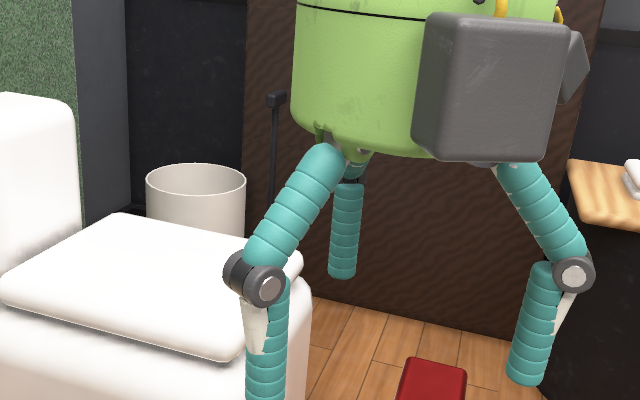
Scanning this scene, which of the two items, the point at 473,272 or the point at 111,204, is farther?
the point at 111,204

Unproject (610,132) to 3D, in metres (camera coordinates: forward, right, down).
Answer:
(2.024, 0.983, -0.229)

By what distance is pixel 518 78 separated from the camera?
0.483 ft

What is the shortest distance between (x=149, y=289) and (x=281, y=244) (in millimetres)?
1053

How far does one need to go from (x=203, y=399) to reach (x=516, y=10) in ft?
3.299

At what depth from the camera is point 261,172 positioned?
6.986ft

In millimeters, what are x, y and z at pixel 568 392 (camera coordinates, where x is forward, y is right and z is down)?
(1714, 712, 552)

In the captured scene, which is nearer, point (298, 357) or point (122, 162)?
point (298, 357)

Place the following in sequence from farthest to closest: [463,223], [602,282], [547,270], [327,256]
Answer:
[327,256] > [463,223] > [602,282] > [547,270]

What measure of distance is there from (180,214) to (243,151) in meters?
0.348

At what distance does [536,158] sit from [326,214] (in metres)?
1.951

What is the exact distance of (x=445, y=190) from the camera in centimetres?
195.1

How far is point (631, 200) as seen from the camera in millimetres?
1578

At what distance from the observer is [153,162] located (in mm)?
2605

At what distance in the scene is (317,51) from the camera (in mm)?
180

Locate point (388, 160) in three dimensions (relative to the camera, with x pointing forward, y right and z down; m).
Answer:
(1.976, 0.226, -0.131)

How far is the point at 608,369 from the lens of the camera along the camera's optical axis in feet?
5.296

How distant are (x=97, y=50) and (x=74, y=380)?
60.79 inches

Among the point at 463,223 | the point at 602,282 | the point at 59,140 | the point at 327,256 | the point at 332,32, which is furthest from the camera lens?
the point at 327,256

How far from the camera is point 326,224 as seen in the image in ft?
6.953

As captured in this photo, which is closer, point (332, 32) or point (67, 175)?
point (332, 32)

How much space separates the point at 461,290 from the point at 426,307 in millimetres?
142

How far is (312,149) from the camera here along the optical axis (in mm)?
188
